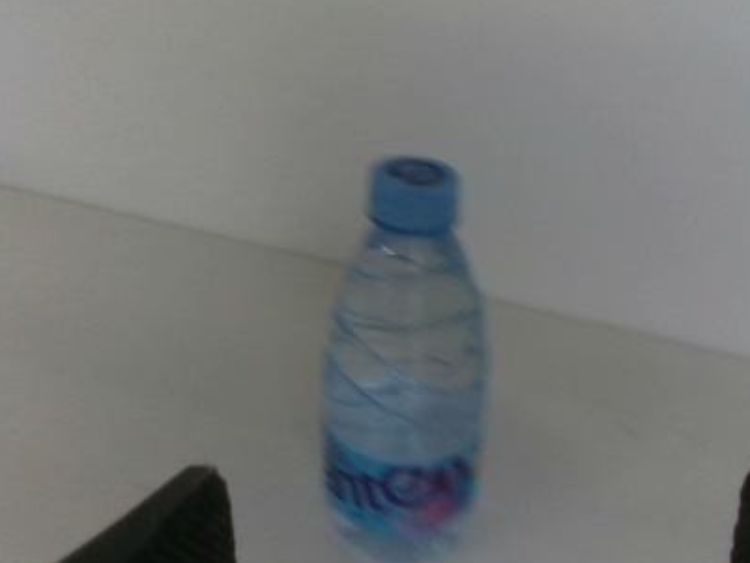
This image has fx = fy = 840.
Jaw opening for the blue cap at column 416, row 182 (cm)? About 3.0 cm.
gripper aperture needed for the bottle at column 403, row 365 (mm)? About 62 mm.
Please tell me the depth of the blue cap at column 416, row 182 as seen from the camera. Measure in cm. About 29.0 cm.
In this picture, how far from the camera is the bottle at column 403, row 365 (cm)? About 31.0 cm.
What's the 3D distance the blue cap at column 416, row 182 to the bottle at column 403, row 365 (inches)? About 2.7 in.
